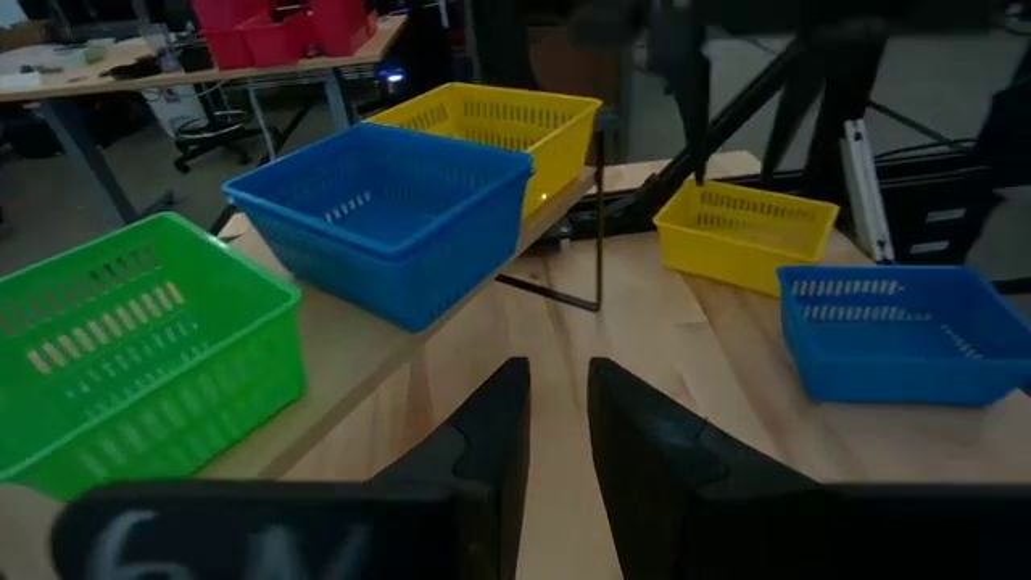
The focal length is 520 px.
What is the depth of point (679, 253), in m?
0.532
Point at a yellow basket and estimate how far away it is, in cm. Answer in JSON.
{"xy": [738, 218], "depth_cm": 57.2}
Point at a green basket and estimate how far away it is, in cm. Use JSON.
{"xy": [152, 363], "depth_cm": 29.1}
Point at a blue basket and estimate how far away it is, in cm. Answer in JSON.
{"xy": [380, 210], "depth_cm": 36.8}
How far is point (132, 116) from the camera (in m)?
3.596
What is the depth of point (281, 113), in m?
3.459
